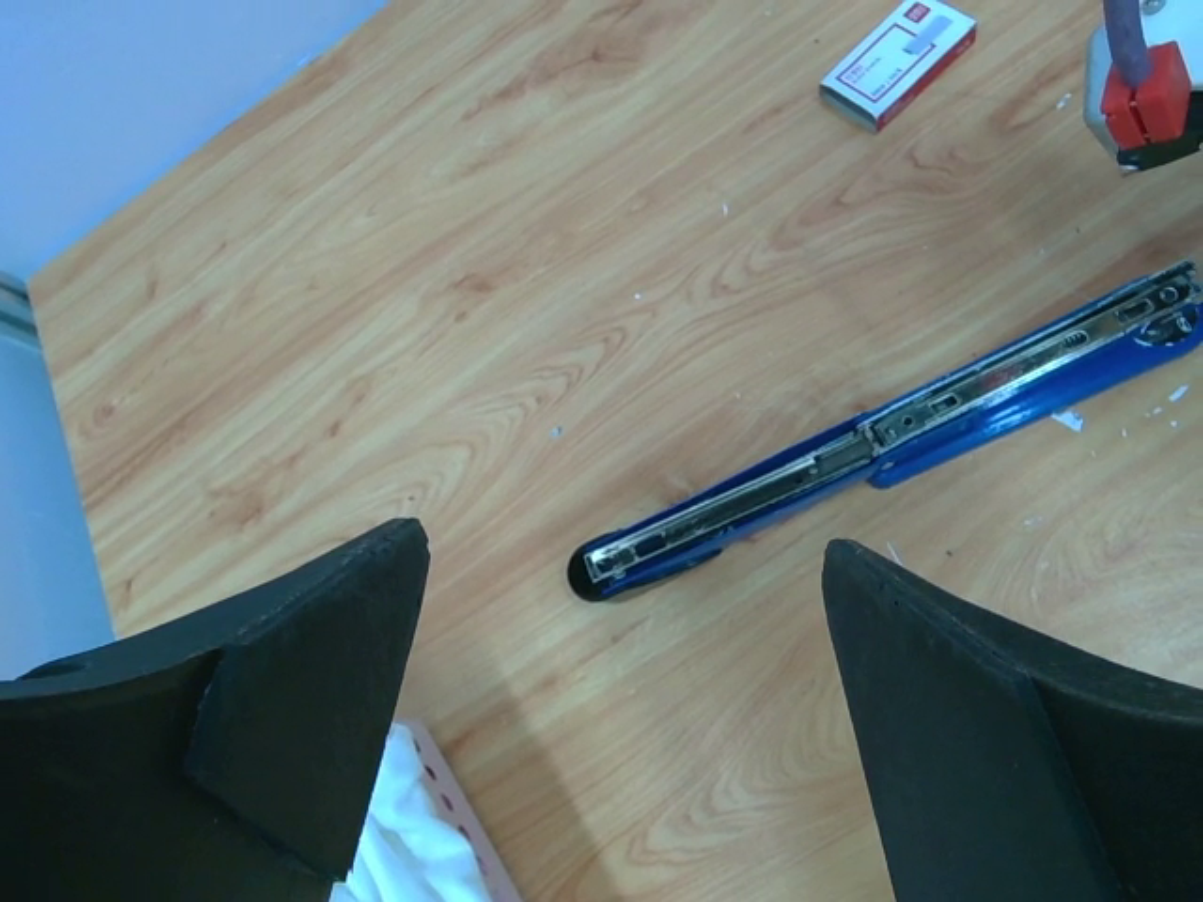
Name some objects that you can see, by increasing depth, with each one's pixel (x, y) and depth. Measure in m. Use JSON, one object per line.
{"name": "blue stapler", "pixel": [1149, 322], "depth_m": 0.293}
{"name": "small staple box", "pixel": [920, 40], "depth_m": 0.364}

